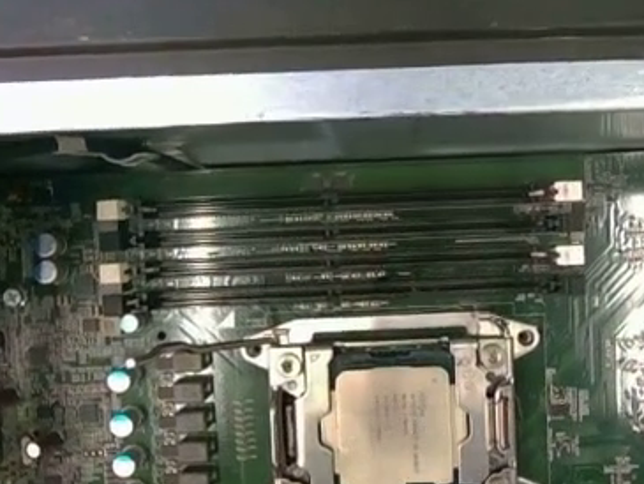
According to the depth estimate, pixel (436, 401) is 23.4 cm from the camera.
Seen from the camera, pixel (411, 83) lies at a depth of 9.3 cm.
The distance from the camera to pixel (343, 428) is 23.8 cm.
